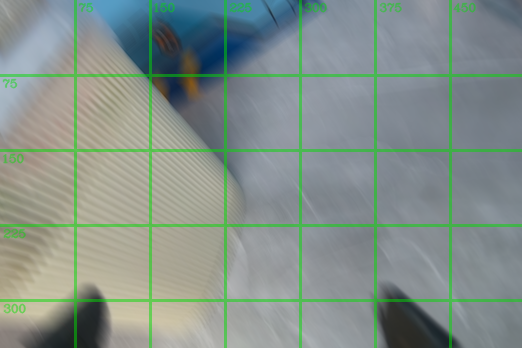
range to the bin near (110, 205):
215 mm
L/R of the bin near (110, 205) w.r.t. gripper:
left
